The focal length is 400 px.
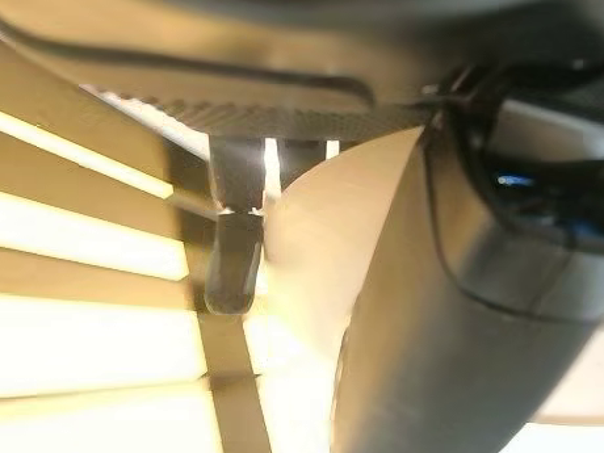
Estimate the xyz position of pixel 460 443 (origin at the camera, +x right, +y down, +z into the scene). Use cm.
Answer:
(3.4, 4.6, 8.0)

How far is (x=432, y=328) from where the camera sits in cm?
6.7

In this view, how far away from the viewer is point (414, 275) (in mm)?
67

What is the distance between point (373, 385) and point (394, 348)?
1.5 centimetres

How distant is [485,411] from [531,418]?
0.039 feet

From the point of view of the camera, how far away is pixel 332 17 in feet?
0.166

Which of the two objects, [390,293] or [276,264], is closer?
[390,293]

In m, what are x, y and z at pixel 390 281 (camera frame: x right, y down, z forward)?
(0.017, 0.011, 0.076)

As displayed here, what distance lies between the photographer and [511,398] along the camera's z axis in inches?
2.68

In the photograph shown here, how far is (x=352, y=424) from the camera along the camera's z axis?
98mm

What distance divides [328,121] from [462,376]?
5.2 cm

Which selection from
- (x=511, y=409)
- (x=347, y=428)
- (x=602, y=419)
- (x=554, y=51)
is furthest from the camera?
(x=602, y=419)

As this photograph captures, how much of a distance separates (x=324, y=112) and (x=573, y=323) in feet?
0.171

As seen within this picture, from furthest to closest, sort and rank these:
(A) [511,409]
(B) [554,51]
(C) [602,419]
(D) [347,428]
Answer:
(C) [602,419] > (D) [347,428] > (A) [511,409] > (B) [554,51]

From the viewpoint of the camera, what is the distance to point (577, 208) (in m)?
0.053

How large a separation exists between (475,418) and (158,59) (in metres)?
0.082

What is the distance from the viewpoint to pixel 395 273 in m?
0.074

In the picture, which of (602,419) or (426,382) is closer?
(426,382)

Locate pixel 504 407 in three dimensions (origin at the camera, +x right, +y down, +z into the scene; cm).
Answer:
(3.8, 3.4, 7.0)

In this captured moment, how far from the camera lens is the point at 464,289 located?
59 mm

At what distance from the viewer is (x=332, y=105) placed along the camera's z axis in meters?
0.063

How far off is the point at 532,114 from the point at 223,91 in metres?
0.045

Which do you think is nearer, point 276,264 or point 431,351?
point 431,351
